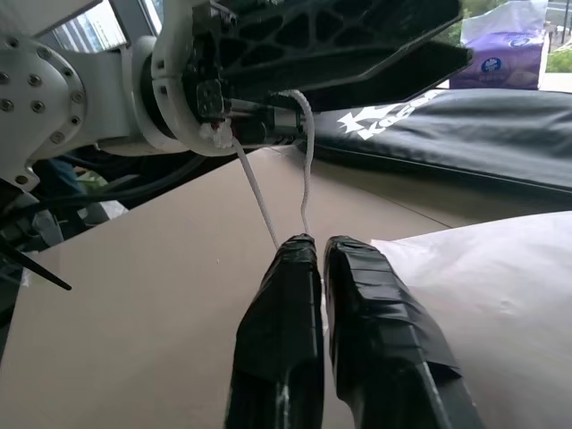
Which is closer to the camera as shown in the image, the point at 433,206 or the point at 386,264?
the point at 386,264

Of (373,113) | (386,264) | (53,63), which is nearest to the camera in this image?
(386,264)

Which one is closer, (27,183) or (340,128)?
(27,183)

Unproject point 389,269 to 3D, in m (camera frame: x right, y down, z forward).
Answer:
(0.024, 0.011, 0.073)

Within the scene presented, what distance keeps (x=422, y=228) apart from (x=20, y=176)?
0.953 feet

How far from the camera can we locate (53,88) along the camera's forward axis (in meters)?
0.148

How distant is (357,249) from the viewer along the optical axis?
0.263 feet

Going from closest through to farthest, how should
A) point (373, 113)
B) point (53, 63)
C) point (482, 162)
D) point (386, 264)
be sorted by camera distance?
point (386, 264), point (53, 63), point (482, 162), point (373, 113)

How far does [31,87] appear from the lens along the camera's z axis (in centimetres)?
14.5

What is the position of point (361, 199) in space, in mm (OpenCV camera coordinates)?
(91, -17, 375)

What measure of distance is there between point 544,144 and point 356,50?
0.994ft

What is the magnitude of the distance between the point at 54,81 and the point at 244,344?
0.482 feet

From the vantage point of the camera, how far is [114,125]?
16.3 centimetres

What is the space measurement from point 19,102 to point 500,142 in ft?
1.185

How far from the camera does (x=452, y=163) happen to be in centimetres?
31.9

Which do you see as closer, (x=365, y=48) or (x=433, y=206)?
(x=365, y=48)

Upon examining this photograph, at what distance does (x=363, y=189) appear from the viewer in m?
0.387

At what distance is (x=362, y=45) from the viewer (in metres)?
0.079

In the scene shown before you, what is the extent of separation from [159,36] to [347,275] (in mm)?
122

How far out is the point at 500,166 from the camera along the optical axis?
296 mm

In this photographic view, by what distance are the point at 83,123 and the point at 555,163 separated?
1.091 ft

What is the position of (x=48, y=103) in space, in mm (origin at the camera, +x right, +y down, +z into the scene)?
(-96, -48, 149)

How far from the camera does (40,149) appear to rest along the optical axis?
155 millimetres
